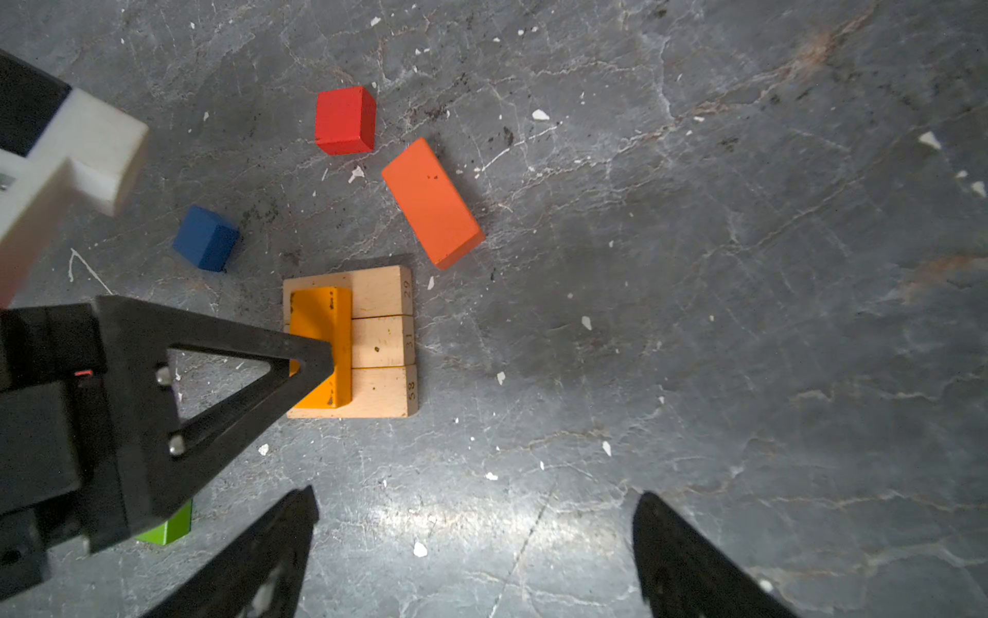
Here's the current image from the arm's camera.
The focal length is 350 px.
| real length of the red-orange bar (centimeters) | 6 |
| the red cube at (345, 120) grip opening (centimeters) | 3 |
| the red-orange bar_width (centimeters) | 3 |
| nearer the camera, the red-orange bar or the blue cube at (205, 238) | red-orange bar |
